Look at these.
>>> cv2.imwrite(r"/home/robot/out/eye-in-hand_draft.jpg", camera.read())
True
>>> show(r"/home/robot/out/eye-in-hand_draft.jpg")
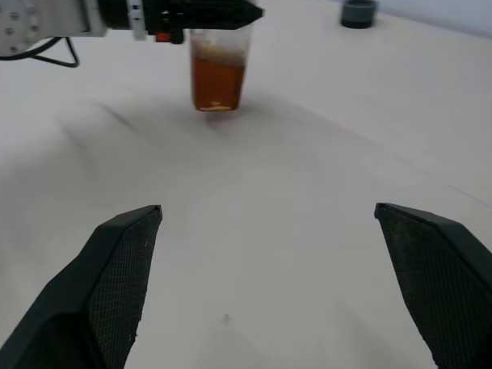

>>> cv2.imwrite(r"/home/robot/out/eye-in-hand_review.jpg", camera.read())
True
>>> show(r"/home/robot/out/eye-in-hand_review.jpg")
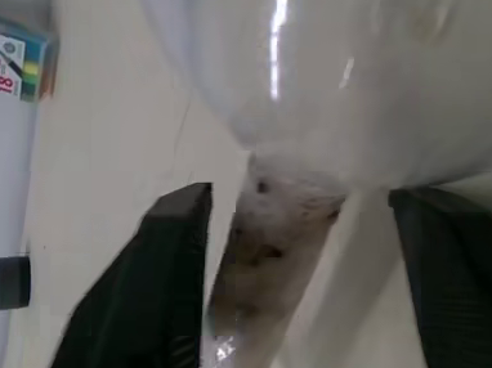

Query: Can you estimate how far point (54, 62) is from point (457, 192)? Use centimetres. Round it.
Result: 48
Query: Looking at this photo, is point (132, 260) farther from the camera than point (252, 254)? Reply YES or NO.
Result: NO.
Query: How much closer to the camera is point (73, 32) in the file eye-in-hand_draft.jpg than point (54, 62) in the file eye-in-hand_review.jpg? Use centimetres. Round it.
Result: 22
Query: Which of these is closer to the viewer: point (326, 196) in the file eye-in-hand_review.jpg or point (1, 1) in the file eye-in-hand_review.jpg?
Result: point (326, 196) in the file eye-in-hand_review.jpg
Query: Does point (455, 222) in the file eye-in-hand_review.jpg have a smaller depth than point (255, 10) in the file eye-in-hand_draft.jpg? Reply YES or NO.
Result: YES.
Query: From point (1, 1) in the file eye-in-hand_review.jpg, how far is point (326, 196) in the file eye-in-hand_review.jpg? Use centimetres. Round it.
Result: 53
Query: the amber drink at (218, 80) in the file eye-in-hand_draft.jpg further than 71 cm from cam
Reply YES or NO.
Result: NO.
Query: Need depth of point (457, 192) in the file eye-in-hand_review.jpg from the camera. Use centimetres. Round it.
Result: 9
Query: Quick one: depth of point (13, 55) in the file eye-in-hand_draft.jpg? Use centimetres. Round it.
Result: 26
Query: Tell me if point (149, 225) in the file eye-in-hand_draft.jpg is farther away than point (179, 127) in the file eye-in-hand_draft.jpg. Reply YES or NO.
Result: NO.
